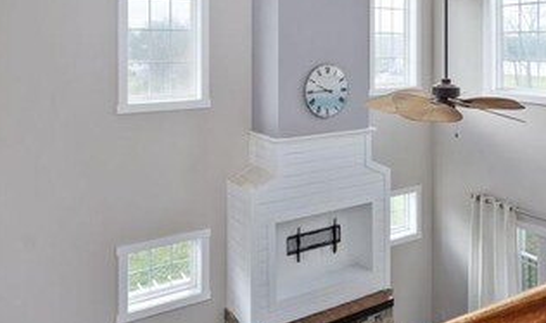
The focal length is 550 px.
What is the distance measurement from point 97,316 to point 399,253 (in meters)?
3.52

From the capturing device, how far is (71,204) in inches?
182

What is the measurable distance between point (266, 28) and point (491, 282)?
3642 millimetres

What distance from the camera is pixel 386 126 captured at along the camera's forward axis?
6.36 metres

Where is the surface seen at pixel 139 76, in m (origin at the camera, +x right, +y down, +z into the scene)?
(-1.17, -0.75, 4.85)

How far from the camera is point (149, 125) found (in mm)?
4872

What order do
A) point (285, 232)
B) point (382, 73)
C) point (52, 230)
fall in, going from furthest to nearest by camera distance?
point (382, 73)
point (285, 232)
point (52, 230)

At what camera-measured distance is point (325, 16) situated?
5.15 meters

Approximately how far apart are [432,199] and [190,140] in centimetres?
331

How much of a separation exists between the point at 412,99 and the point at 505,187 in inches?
126

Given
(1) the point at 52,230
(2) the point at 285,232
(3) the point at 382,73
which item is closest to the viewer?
(1) the point at 52,230

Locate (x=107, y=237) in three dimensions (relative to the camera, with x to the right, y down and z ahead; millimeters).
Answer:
(-1381, 626, 4802)

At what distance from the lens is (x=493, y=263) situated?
5994 mm

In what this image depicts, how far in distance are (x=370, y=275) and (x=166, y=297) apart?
2.03 meters

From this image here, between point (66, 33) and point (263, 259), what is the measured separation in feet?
8.30

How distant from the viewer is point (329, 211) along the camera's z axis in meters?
5.50

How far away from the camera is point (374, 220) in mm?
5680

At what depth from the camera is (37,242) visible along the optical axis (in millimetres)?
4516

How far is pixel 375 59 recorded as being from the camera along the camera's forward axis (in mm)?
6251

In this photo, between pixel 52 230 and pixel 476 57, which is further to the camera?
pixel 476 57

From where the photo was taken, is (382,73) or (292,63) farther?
(382,73)

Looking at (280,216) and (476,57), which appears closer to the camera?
(280,216)

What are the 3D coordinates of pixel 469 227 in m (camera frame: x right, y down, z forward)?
(2.26, 0.75, 6.37)
